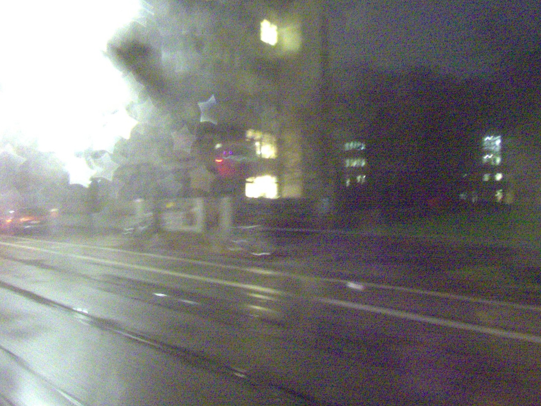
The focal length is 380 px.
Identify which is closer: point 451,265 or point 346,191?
point 451,265

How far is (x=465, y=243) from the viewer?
12341 millimetres

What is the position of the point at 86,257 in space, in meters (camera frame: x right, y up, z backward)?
(-5.47, -1.58, -11.01)

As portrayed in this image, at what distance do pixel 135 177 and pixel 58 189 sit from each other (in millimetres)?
17013

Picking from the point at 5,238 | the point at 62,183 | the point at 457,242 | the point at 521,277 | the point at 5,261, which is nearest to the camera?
the point at 521,277

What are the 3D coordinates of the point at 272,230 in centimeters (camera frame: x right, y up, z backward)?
(7, -118, -1693)

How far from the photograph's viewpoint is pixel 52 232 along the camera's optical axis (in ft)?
76.4

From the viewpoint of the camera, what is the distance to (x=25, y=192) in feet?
180

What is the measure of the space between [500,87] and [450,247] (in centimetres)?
604

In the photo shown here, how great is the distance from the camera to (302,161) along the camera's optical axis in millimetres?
19464

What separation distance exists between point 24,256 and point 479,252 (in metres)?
13.6

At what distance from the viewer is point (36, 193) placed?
5229 cm

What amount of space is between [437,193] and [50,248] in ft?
138

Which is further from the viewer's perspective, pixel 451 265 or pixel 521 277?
pixel 451 265

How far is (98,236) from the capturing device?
65.1 ft

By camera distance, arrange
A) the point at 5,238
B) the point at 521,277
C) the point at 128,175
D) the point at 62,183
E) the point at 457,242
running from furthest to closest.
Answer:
the point at 62,183
the point at 128,175
the point at 5,238
the point at 457,242
the point at 521,277

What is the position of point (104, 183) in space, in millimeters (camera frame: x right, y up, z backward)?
(-18647, 2082, -41682)

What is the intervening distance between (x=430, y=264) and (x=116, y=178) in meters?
36.7

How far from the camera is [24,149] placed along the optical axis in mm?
54177

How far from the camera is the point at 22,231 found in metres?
19.9

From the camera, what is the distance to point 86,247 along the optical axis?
1431cm

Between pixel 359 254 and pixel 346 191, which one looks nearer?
pixel 359 254

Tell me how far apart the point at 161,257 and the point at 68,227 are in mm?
19791
